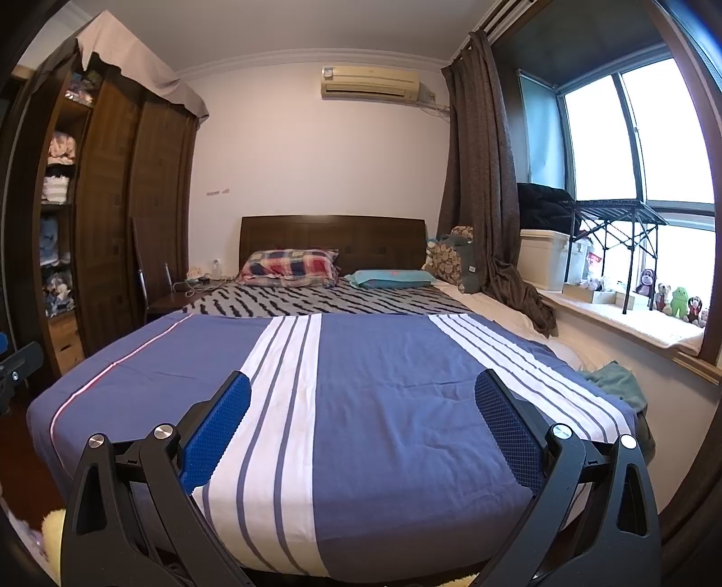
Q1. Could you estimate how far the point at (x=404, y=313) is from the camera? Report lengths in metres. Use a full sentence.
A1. In this image, the depth of the point at (x=404, y=313) is roughly 1.250 m.

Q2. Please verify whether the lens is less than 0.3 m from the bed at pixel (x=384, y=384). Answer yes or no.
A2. no

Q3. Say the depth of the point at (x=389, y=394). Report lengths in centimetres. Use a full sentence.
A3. The z-distance from the camera to the point at (x=389, y=394) is 55.5 cm.

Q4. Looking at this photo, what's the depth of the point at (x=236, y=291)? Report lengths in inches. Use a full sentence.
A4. Along the camera's viewing axis, the point at (x=236, y=291) is 61.0 in out.

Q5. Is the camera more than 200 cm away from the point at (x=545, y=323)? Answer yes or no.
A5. no

